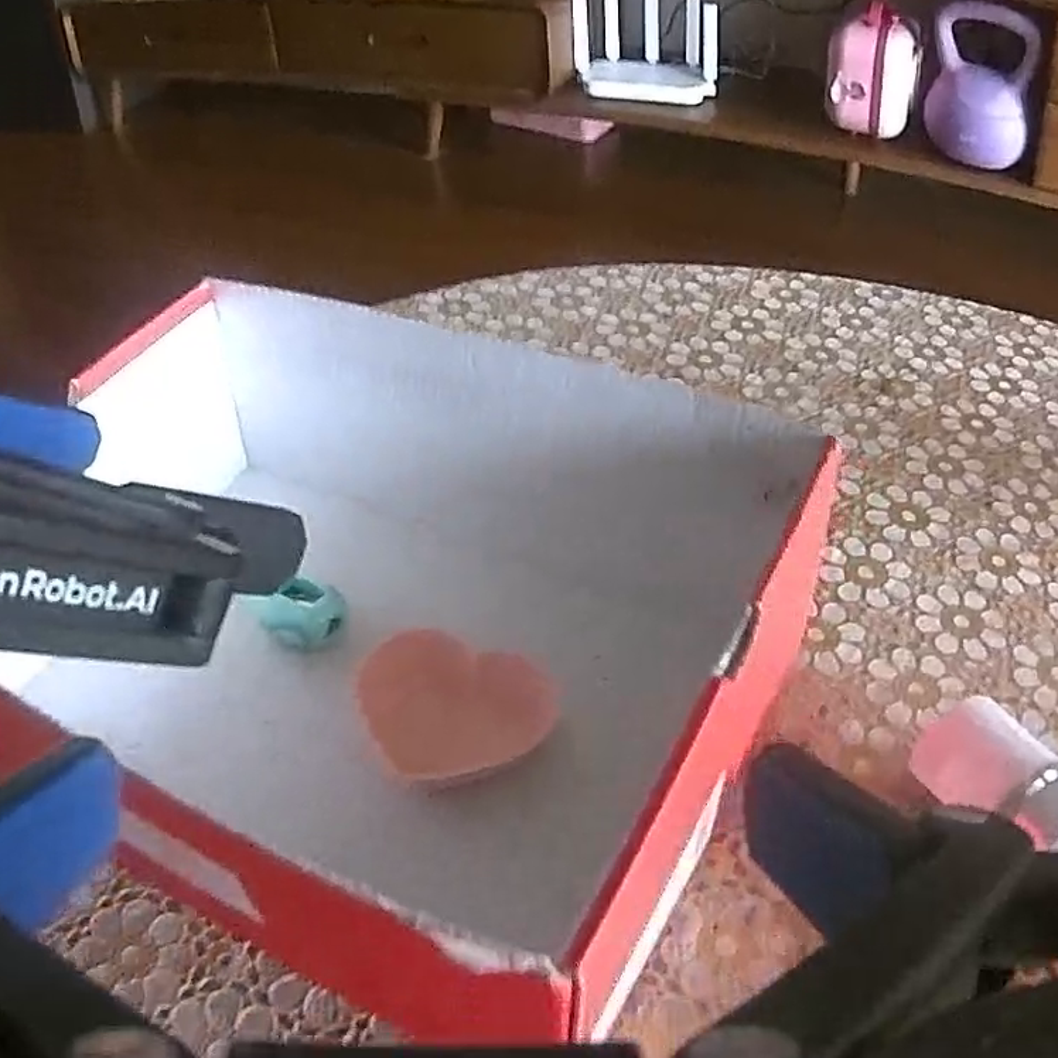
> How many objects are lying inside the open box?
There are two objects lying inside the box.
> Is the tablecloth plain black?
No, it has a pattern of pale flowers.
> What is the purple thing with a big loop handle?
A kettlebell.
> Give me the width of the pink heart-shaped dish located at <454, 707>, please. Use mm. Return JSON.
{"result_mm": 71}
